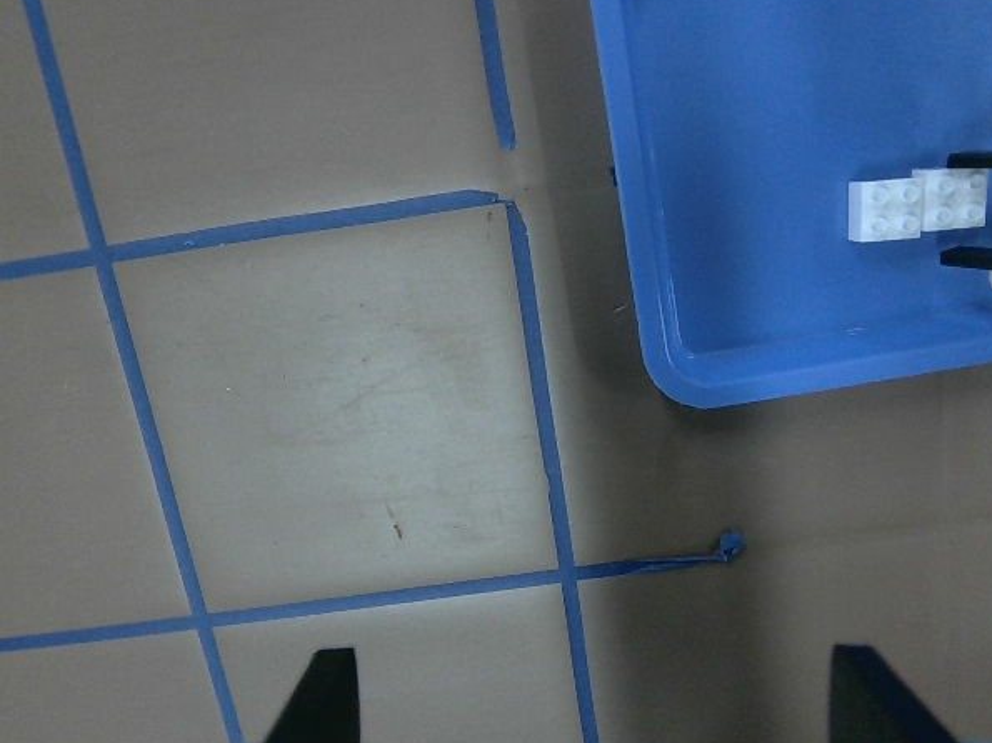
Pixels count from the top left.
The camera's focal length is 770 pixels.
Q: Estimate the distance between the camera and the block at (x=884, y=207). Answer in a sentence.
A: The camera sees the block at (x=884, y=207) at a depth of 41.4 cm.
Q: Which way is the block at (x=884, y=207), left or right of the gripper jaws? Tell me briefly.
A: The block at (x=884, y=207) lies to the gripper's right.
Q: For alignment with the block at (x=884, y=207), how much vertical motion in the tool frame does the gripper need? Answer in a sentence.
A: In the gripper frame, the vertical correction needed to align with the block at (x=884, y=207) is 11.9 cm up.
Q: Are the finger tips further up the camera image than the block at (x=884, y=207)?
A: No.
